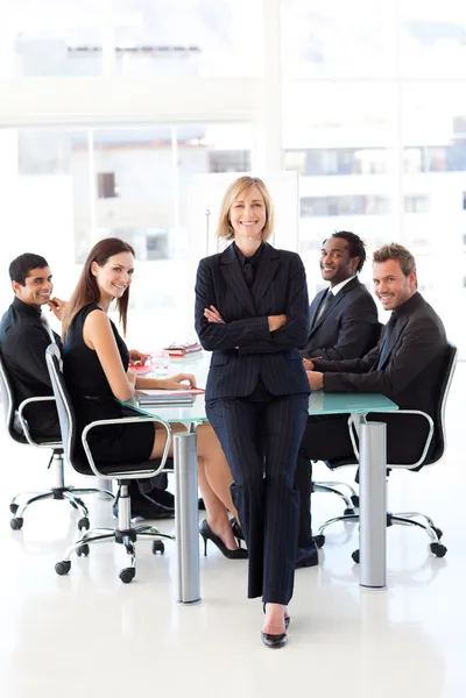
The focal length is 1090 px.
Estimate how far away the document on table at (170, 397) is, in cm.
453.5
